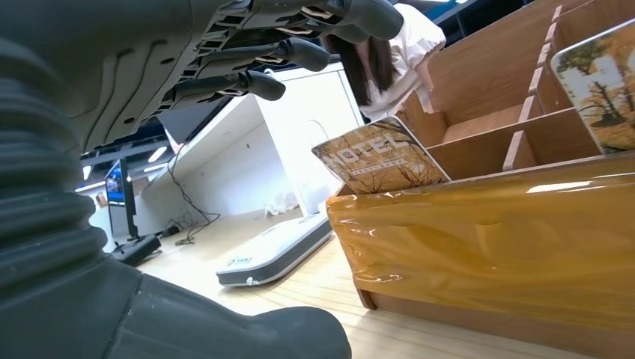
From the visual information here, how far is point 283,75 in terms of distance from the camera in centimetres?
53.3

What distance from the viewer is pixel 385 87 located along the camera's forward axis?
94.8 cm
